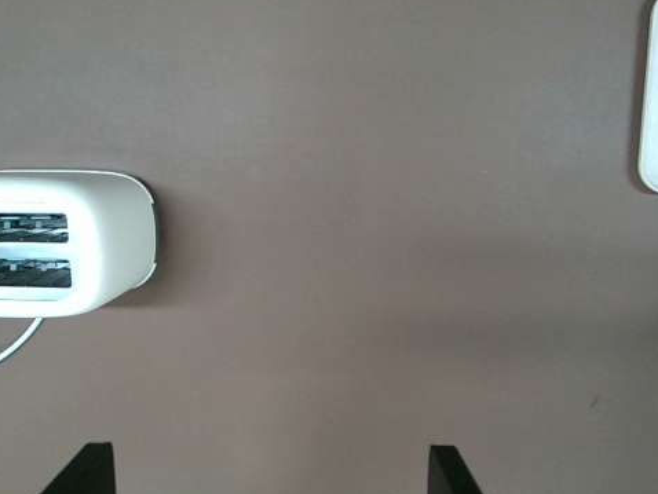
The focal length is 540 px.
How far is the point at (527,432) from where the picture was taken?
About 66.5 cm.
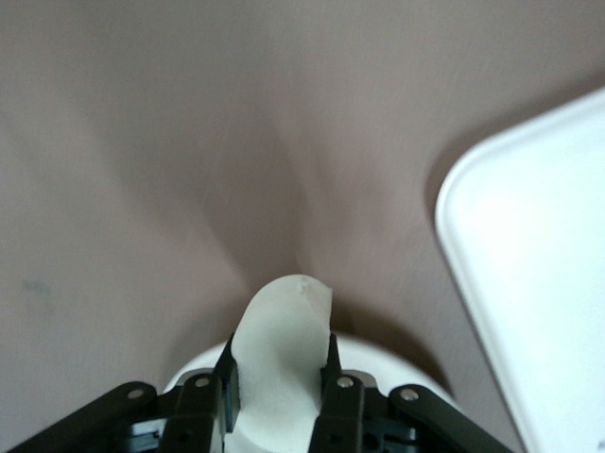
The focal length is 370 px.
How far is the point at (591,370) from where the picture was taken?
About 18.7 cm.
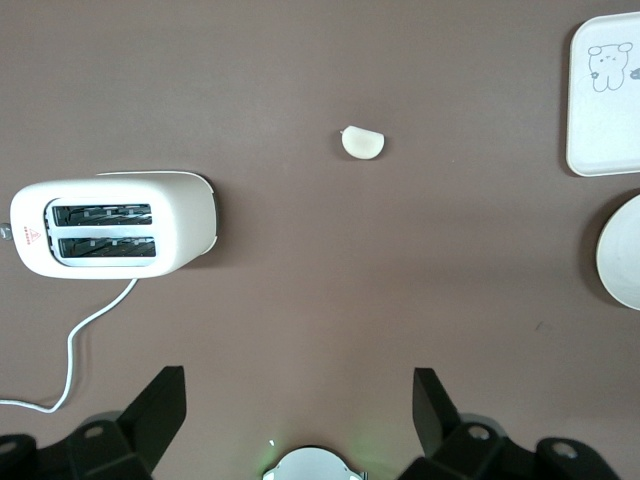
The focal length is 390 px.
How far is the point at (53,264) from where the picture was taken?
About 50.8 cm.
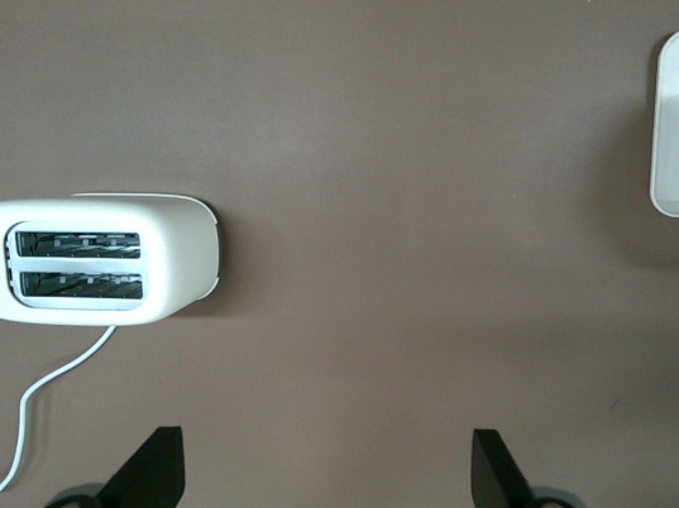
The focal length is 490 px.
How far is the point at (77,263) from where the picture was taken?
About 51.8 cm.
